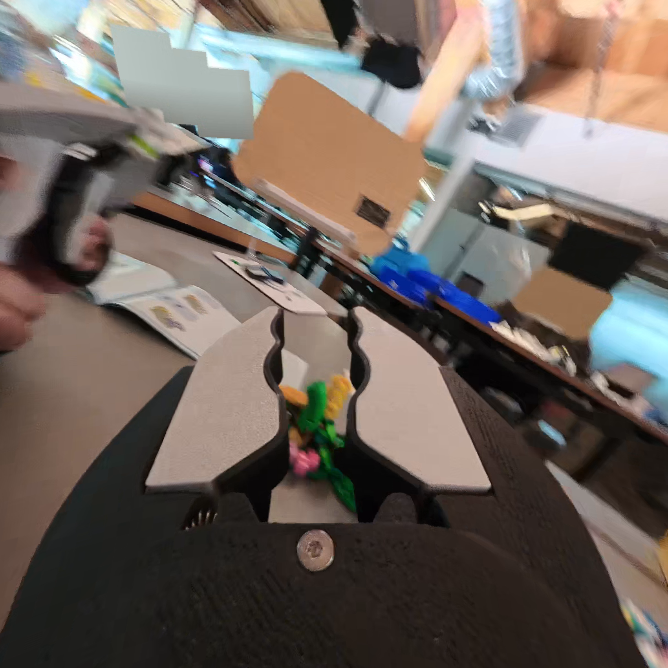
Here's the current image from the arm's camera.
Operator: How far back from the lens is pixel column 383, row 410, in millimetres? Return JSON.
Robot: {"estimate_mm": 80}
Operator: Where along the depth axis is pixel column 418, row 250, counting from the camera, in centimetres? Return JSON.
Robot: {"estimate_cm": 419.9}
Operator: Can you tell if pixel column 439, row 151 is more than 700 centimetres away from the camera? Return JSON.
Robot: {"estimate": false}
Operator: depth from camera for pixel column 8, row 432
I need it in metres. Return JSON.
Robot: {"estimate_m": 0.143}
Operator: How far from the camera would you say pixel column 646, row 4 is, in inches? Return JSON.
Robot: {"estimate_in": 83.1}
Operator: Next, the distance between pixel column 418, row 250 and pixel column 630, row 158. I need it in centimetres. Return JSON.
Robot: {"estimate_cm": 209.0}
